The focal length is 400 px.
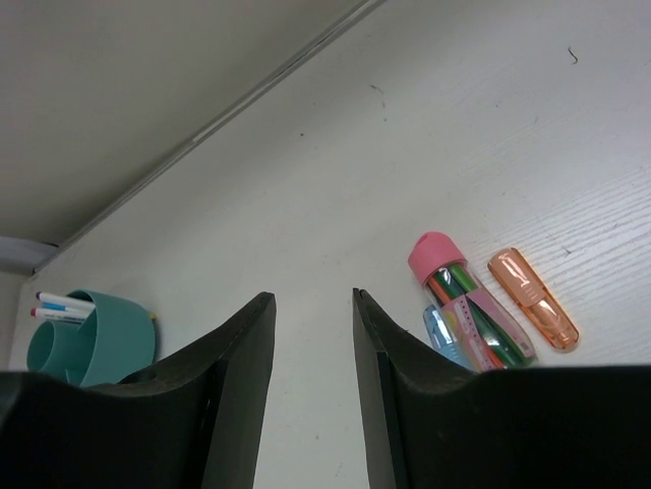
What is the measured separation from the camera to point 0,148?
610mm

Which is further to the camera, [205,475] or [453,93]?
[453,93]

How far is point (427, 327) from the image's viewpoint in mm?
339

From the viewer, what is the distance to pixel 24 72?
0.511 meters

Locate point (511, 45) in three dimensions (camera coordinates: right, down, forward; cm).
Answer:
(17.9, -19.7, 38.9)

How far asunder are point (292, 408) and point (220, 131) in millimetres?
421

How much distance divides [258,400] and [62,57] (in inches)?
22.81

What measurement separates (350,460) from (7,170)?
70.2cm

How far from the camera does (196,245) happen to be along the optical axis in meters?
0.556

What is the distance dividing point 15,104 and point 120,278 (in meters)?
0.280

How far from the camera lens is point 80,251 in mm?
743

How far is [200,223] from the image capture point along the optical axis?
567 mm

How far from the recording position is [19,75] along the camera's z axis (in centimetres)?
51.2

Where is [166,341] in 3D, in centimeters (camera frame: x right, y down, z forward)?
(-21.2, 12.4, 52.7)

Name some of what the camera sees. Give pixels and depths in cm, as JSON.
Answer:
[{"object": "blue stick", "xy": [439, 328], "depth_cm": 32.7}, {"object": "pink-capped tube", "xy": [463, 295], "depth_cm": 29.8}, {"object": "orange stick", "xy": [531, 297], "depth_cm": 29.8}]

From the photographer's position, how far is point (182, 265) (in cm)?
55.9

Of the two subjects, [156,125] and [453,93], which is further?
[156,125]

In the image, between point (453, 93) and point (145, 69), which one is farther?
point (145, 69)
